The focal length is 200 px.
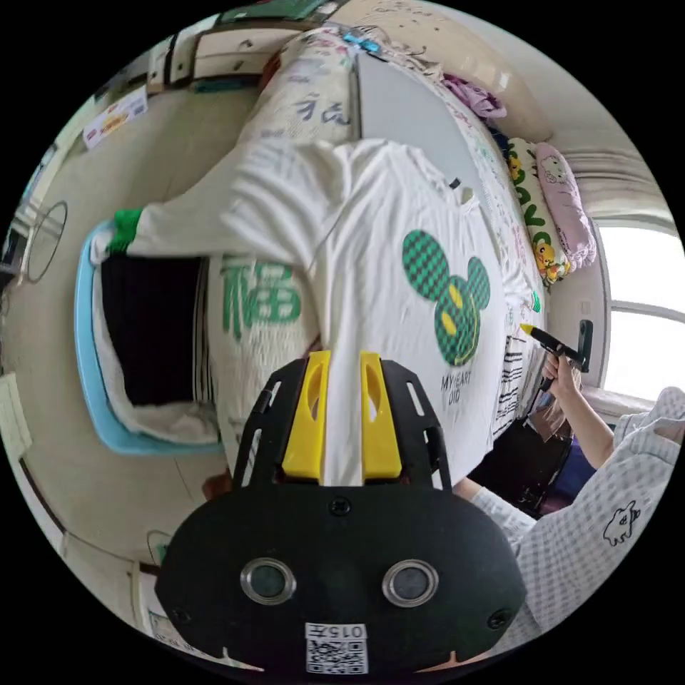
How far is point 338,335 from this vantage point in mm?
210

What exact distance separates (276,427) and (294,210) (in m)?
0.222

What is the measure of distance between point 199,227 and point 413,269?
271mm

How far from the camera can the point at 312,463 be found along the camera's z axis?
0.062m

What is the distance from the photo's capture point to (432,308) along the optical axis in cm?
26.9

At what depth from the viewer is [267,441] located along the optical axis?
0.068 m

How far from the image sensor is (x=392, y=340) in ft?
0.787

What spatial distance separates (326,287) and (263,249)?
0.078 metres

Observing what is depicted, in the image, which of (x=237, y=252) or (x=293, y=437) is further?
(x=237, y=252)

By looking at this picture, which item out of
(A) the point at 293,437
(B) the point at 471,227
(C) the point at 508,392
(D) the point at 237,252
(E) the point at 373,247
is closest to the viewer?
(A) the point at 293,437

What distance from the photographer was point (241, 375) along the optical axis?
0.597 ft

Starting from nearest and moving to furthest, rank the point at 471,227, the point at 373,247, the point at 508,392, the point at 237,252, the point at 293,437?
the point at 293,437 < the point at 237,252 < the point at 373,247 < the point at 471,227 < the point at 508,392

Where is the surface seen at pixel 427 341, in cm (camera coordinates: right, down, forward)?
(11.4, -1.1, 26.8)

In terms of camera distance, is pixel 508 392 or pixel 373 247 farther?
pixel 508 392

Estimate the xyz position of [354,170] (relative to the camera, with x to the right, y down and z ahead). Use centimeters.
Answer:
(1.2, -24.2, 20.7)

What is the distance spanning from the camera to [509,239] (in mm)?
471

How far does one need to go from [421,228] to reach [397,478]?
31.1 centimetres

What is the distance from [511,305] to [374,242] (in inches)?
20.64

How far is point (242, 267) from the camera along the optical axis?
0.579ft

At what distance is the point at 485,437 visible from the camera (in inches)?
16.54

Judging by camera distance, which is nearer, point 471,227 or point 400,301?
point 400,301

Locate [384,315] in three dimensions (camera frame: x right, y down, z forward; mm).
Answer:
(45, -40, 233)

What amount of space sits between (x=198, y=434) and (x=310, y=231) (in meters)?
0.407
